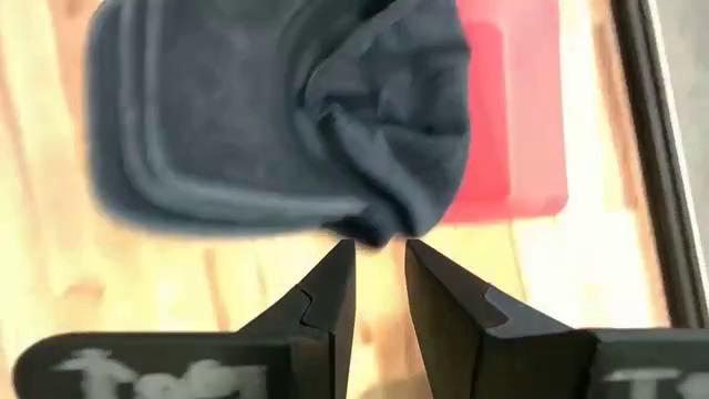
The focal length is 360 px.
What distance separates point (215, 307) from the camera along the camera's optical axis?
0.321 meters

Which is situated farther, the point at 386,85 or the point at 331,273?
the point at 386,85

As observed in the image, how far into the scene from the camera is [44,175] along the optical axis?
0.316 m

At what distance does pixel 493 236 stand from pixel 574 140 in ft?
0.388

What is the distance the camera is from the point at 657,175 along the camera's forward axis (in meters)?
0.336

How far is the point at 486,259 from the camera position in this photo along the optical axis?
1.085ft

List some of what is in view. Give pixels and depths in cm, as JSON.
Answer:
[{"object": "red bin", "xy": [515, 122], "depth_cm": 33.2}, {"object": "crumpled hat", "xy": [278, 122], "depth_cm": 32.1}]

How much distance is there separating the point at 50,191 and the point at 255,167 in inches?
7.25

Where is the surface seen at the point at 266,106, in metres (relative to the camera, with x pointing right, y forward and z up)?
(-0.077, 0.322, 0.084)

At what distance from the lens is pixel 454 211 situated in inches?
12.98

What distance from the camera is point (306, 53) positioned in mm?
325

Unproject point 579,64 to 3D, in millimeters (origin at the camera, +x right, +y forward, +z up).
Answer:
(213, 334, 127)

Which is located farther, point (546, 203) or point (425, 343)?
point (546, 203)

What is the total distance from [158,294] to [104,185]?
0.353 ft

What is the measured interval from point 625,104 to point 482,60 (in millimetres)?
142

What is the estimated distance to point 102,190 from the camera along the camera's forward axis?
0.317 m

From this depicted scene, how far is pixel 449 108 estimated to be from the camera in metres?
0.310
